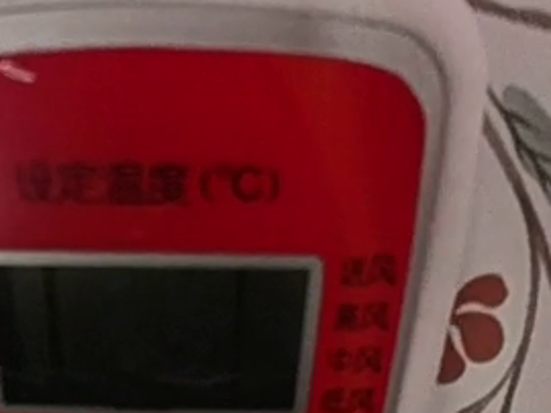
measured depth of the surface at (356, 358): 6 cm.
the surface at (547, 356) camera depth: 8 cm.
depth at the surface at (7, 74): 5 cm.
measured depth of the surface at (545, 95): 7 cm.
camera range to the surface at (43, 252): 6 cm.
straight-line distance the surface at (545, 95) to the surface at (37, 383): 6 cm.
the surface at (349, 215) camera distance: 6 cm.
